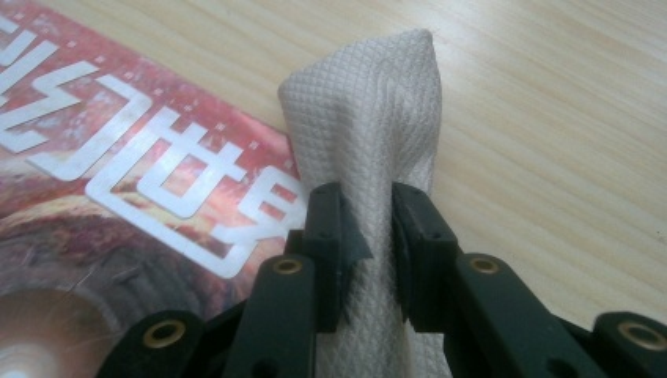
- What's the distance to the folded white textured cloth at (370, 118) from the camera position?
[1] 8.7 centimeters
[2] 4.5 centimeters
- 1
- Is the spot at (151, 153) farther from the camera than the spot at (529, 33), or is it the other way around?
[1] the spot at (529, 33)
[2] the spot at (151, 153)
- 1
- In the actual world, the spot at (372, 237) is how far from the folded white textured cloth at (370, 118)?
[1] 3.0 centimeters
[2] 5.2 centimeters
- 1
